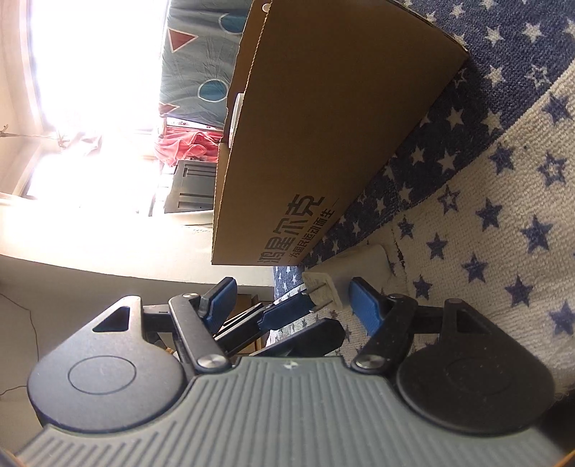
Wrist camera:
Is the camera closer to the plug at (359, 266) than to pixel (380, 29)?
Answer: no
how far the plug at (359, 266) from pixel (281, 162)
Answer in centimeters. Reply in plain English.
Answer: The estimated distance from pixel (281, 162) to the plug at (359, 266) is 8.7 centimeters.
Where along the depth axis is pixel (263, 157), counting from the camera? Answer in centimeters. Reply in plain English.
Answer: From where the picture was taken, pixel (263, 157) is about 17.7 centimeters away.
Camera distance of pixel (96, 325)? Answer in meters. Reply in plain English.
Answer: Measured from the camera, pixel (96, 325) is 0.064 meters away.
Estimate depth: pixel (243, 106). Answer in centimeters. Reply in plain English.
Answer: Pixel (243, 106) sits 13.9 centimeters from the camera.
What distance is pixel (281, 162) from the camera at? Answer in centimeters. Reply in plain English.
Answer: The distance from the camera to pixel (281, 162) is 18.4 centimeters.
